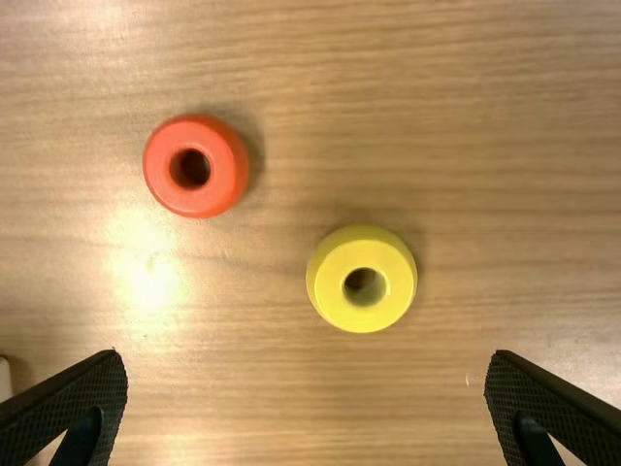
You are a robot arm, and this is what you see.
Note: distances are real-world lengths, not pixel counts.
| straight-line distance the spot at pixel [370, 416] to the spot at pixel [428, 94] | 6.4 inches. |
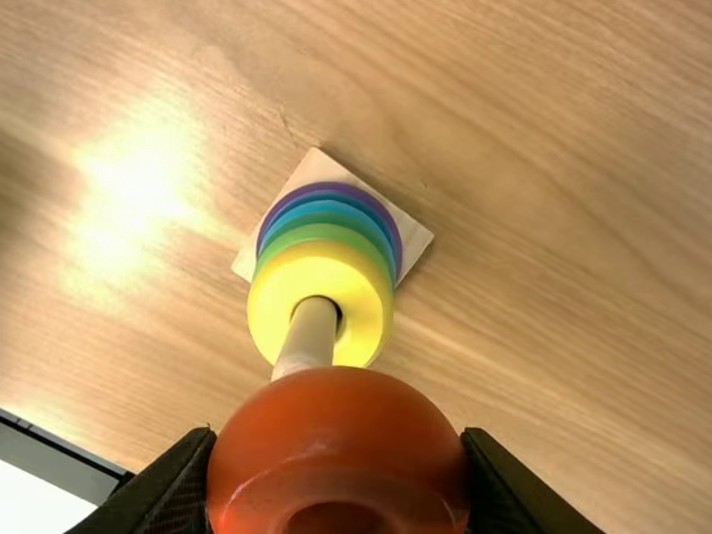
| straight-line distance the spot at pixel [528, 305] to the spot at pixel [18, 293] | 12.5 inches. |
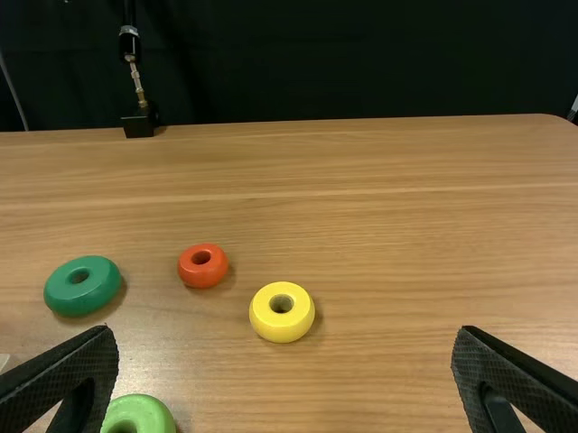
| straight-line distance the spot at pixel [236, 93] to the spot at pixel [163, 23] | 6.3 inches. |
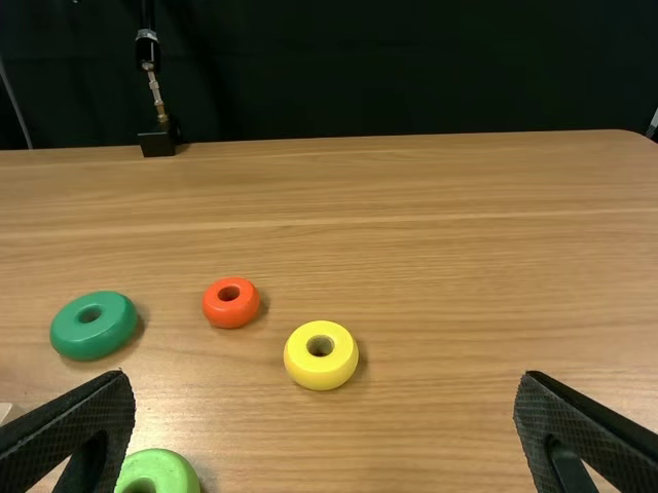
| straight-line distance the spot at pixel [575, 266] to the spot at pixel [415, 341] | 6.8 inches. |
